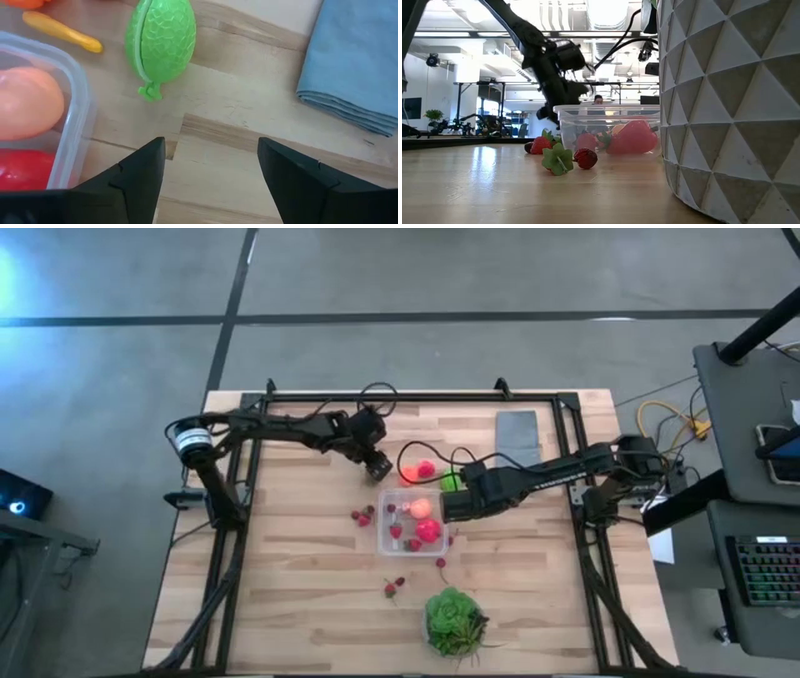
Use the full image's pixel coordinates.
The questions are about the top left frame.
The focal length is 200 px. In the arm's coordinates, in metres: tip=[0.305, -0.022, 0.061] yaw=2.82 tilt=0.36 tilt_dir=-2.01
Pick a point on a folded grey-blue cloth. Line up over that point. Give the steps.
Folded grey-blue cloth: pixel (354, 68)
Spot straight below the gripper: (207, 131)
Offset right in the image ≈ 0.135 m
Offset up in the image ≈ 0.058 m
Image right, in the arm's axes = (cos(yaw), sin(yaw)) = (cos(2.82), sin(2.82)) = (-0.949, 0.316)
Image up, in the arm's axes = (-sin(yaw), cos(yaw)) = (-0.316, -0.949)
Move = offset right × image right + offset up × image up = 0.135 × (-0.949, 0.316) + 0.058 × (-0.316, -0.949) = (-0.146, -0.012) m
Goal = tip + move = (0.305, -0.022) + (-0.146, -0.012) = (0.159, -0.034) m
Length of the move = √((-0.146)² + (-0.012)²) = 0.146 m
Already lined up (within 0.02 m)? 0.146 ≥ 0.02, so no
